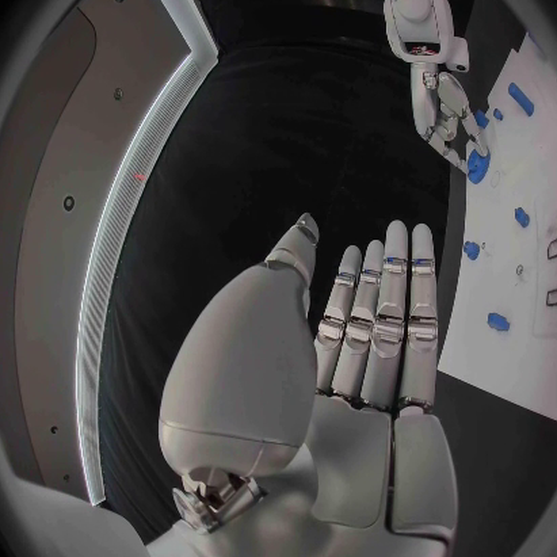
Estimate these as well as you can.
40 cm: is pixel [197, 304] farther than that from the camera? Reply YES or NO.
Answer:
YES
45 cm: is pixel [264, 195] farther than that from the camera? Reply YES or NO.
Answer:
YES
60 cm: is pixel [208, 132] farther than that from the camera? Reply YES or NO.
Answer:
YES
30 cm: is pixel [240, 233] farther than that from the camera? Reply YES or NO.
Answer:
YES
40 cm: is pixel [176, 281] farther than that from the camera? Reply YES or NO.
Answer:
YES
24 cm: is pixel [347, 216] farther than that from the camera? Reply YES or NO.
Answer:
YES
